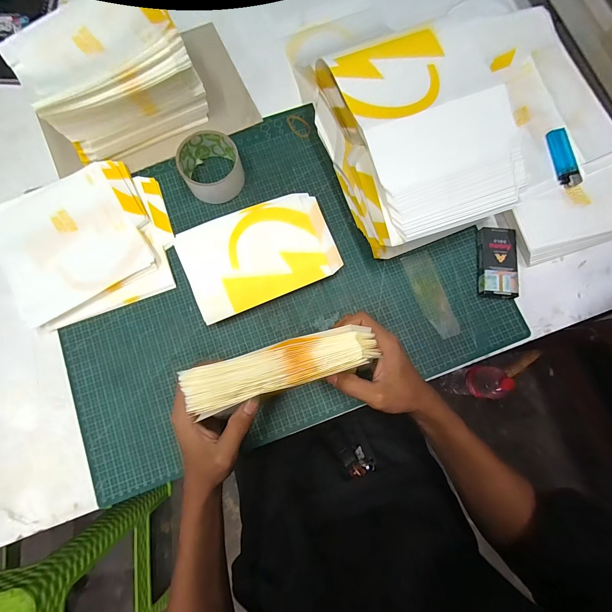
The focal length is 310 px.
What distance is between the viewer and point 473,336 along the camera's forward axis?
41.5cm

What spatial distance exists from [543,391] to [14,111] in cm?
150.6

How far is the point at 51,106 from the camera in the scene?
1.237 ft

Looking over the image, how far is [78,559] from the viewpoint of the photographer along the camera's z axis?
0.624 metres

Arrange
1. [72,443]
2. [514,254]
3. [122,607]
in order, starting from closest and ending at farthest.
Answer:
[72,443]
[514,254]
[122,607]

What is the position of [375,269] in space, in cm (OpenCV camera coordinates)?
(9.8, -5.1, 43.5)

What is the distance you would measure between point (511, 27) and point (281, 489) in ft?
2.639

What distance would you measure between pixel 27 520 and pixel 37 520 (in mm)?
13

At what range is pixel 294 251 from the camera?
0.405 meters

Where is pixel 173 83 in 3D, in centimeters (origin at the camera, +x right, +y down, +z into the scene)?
(-17.5, -29.3, 42.0)

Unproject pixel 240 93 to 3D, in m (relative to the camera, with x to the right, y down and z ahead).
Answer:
(-0.104, -0.336, 0.503)

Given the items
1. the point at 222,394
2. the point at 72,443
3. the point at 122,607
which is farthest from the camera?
the point at 122,607

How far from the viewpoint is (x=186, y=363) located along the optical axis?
0.405 m

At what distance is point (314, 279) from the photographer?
41.0 cm

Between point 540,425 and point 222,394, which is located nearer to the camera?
point 222,394

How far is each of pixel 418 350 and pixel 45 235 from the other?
1.724 feet

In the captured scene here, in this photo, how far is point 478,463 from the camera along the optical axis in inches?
13.18

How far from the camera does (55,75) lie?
39.8 cm

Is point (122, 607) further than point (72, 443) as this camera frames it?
Yes

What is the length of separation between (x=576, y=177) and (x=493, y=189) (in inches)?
6.11

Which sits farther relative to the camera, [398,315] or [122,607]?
[122,607]

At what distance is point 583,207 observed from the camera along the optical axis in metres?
0.430

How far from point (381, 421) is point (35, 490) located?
0.469 m
